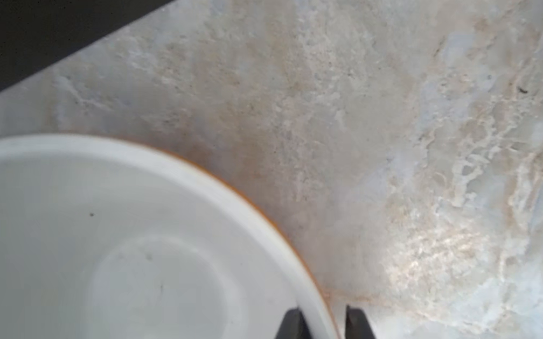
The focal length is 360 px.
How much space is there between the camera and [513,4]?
10.8 cm

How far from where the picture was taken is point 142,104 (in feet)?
0.417

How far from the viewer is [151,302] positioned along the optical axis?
0.127 meters

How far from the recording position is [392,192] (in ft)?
0.405

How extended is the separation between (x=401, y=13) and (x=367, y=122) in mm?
37

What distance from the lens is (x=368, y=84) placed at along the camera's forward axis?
0.118 metres

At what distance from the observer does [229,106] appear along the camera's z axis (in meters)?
0.124

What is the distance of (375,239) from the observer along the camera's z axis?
12.7 cm

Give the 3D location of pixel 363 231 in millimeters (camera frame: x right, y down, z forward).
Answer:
(33, 20, 127)

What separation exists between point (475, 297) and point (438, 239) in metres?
0.024

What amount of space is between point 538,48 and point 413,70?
0.045 m

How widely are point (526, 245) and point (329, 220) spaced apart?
71 mm

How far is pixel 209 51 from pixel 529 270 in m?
0.134

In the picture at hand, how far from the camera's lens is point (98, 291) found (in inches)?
4.99

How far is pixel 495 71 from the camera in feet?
0.370

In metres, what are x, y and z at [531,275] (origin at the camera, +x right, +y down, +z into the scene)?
(0.094, 0.036, 0.123)

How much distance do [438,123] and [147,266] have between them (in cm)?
10.4

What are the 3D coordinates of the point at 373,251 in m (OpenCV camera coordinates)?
(0.037, 0.026, 0.128)
